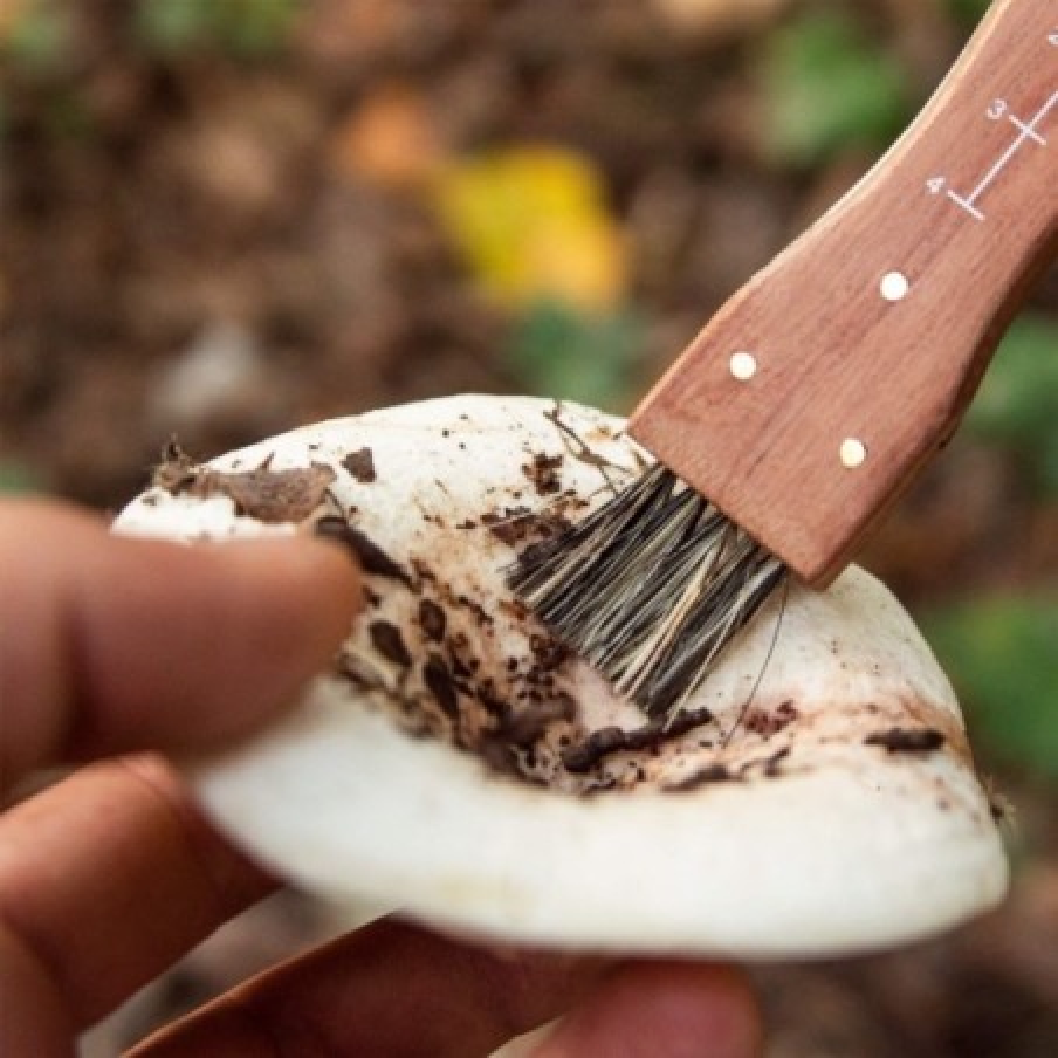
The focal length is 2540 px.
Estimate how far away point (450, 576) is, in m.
0.278
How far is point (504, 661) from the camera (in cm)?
27.7
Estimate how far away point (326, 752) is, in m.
0.240
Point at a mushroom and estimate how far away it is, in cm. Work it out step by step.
Location: (551, 740)
Edges: (122, 523), (1000, 895)
Span in the image = √((1000 − 122)² + (895 − 523)²) = 954 px
Physical span ≈ 9.5 cm
Depth = focal length × physical span ÷ span in the image = 2540 × 9.5 ÷ 954 = 25.3 cm
